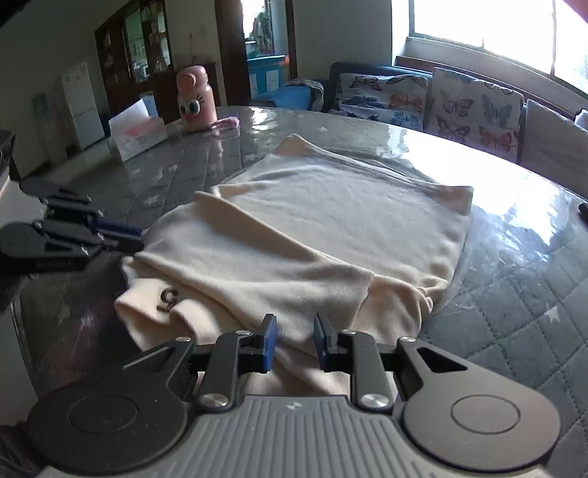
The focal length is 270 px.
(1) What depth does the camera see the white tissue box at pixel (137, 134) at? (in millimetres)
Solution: 472
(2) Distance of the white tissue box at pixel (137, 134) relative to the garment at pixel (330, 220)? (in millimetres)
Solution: 473
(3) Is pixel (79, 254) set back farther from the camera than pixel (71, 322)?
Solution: No
